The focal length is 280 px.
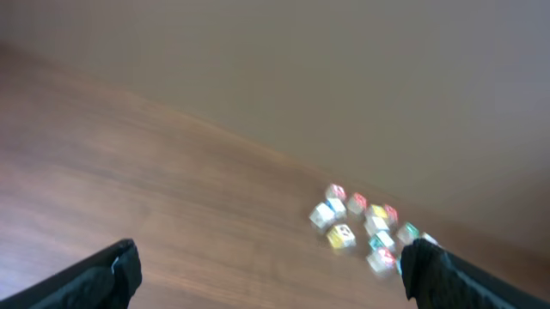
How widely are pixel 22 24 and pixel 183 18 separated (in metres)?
0.330

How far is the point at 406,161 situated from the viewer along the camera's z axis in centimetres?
66.8

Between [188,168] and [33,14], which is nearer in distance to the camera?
[188,168]

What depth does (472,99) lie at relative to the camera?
0.574m

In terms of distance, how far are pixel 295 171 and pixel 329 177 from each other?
0.095 m

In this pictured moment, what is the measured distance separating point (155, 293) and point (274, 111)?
1.364ft

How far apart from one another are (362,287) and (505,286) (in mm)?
438

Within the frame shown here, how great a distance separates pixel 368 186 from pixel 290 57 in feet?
1.243

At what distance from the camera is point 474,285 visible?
0.067 m

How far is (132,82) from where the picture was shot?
60.2 centimetres

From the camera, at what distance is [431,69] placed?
547 mm

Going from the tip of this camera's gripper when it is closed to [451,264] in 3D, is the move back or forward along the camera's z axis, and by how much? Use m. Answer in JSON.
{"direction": "back", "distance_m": 0.020}

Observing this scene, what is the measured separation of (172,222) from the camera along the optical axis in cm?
40.2

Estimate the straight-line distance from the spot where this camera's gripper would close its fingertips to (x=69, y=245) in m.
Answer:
0.339

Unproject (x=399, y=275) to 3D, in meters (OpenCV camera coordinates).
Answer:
(0.225, 0.221, 0.506)

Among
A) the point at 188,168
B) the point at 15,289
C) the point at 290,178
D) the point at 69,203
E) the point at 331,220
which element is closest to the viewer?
the point at 15,289

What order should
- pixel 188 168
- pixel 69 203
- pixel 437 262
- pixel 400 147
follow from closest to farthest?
pixel 437 262, pixel 69 203, pixel 188 168, pixel 400 147

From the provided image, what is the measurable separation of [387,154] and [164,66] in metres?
0.536

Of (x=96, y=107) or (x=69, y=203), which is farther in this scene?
(x=96, y=107)

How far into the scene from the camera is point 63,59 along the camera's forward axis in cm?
58.3

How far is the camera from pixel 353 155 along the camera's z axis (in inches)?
26.32

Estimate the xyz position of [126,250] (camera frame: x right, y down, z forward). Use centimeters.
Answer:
(-4.7, 3.0, 8.8)

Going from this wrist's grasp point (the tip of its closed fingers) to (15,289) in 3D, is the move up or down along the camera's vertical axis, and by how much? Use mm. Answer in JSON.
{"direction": "down", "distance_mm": 99}

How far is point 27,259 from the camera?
0.295 meters

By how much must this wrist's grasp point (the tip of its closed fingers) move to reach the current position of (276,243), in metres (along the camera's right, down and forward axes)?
(0.001, 0.109, 0.356)

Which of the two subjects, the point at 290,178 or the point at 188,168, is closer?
the point at 188,168

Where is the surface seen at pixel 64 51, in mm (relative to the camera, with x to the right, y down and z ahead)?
(-440, -217, 575)
